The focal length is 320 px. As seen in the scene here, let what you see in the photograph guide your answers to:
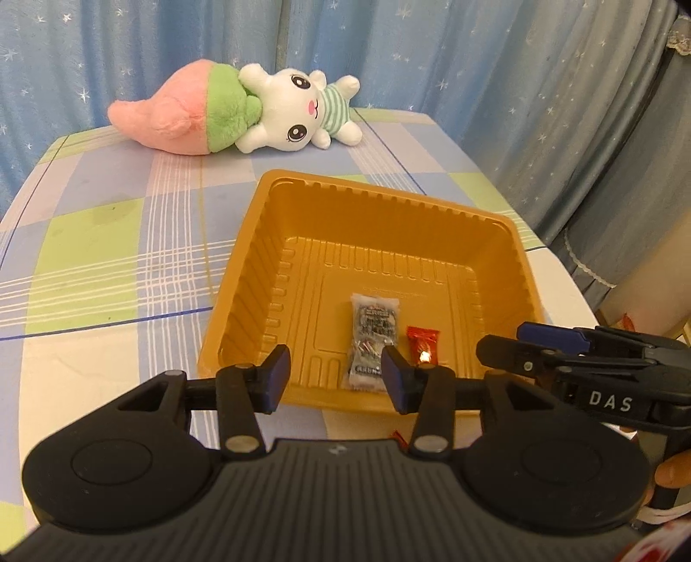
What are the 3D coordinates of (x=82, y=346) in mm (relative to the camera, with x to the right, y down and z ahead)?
(-237, 67, 225)

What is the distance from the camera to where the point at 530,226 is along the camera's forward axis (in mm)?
1197

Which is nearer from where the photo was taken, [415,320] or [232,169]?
[415,320]

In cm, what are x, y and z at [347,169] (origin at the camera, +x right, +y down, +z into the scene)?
(1.4, -14.9, 43.9)

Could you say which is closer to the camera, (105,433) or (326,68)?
(105,433)

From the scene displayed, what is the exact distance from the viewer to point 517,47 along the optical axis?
576 millimetres

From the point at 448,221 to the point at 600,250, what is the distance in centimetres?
111.6

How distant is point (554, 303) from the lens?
1.145 ft

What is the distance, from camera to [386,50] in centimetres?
54.8

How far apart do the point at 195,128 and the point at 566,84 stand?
1.14 m

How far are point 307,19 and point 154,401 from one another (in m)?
0.64

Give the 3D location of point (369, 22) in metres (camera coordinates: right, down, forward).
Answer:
(0.064, -0.511, 0.505)

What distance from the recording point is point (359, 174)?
1.430 ft

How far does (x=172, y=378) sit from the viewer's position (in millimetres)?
86

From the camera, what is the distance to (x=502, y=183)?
1.13 m

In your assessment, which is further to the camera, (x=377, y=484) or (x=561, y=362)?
(x=561, y=362)

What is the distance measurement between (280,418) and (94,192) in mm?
386

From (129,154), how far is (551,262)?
0.66m

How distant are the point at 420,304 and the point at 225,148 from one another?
1.147 feet

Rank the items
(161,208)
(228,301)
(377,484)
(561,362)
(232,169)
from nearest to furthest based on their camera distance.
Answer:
(377,484)
(561,362)
(228,301)
(161,208)
(232,169)

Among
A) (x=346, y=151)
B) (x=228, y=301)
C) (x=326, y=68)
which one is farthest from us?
(x=326, y=68)

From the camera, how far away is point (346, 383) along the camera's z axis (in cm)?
24.5

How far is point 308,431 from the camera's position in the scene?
0.749 feet
